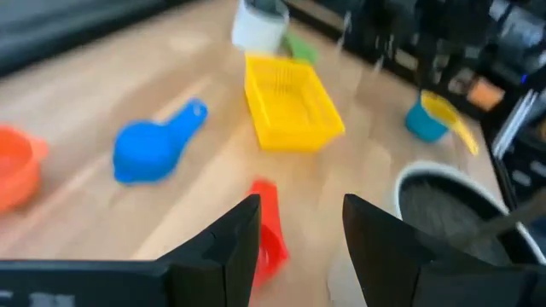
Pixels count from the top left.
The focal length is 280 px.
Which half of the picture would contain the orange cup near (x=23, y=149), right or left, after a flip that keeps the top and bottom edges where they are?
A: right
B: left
A
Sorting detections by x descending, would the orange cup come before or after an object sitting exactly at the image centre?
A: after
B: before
A
